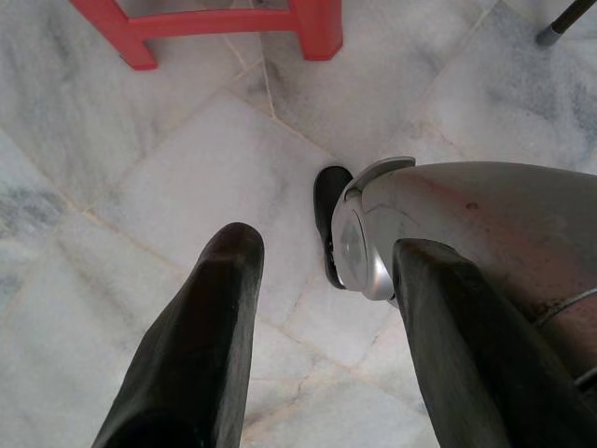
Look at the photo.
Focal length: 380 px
point <96, 63> z distance from camera - 0.59 metres
point <100, 206> camera depth - 0.63 metres
distance from camera to point <473, 86> - 0.60 metres
point <350, 35> to point <76, 301> dist - 0.63 metres
point <76, 301> range from camera - 0.65 metres
